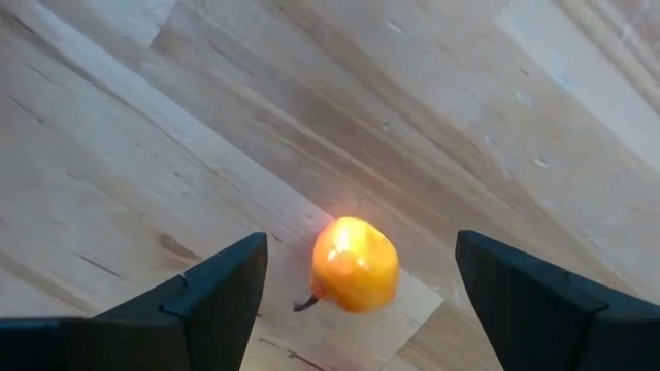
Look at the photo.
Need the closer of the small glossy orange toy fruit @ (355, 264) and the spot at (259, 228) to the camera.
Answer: small glossy orange toy fruit @ (355, 264)
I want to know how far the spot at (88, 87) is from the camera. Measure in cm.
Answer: 11.6
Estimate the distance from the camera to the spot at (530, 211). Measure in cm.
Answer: 12.7
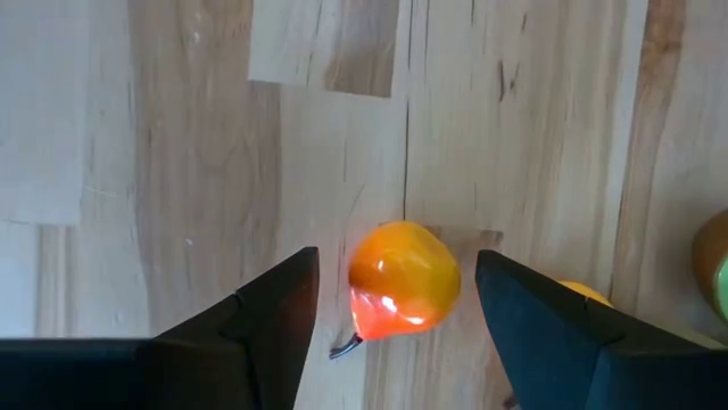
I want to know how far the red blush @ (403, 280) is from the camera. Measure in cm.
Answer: 9.4
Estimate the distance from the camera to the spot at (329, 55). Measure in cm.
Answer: 11.0
